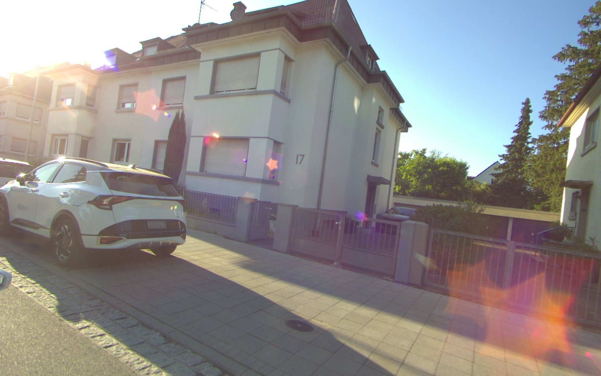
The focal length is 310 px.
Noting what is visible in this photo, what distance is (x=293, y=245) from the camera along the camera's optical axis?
25.6 ft

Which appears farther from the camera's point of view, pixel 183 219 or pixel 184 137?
pixel 184 137

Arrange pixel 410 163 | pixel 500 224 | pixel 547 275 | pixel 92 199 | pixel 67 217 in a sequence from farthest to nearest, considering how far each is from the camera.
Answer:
pixel 410 163 → pixel 500 224 → pixel 547 275 → pixel 67 217 → pixel 92 199

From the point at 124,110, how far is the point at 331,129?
41.2 ft

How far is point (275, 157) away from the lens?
11.6m

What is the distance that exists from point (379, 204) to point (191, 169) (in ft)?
37.3

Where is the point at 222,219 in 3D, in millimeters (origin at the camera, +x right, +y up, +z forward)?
(-2553, -704, 9872)

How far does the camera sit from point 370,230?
15.7m

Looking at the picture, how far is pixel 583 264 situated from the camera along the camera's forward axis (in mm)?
9927

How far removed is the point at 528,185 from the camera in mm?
35691

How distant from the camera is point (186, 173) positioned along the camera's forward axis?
1286 cm

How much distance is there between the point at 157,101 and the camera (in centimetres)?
1606

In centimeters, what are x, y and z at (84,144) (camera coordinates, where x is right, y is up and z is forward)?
(-1617, 370, 2300)

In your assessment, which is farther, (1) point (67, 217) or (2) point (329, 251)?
(2) point (329, 251)

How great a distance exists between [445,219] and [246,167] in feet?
22.9

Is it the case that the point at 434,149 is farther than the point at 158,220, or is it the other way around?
the point at 434,149

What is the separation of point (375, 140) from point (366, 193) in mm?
2627

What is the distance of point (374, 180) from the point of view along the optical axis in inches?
583

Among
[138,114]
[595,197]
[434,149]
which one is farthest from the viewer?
[434,149]

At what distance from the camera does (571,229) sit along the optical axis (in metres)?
13.7

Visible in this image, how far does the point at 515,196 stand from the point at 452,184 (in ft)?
22.6

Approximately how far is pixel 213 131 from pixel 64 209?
8.32 metres

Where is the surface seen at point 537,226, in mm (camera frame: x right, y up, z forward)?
(15279, -1888, 20052)
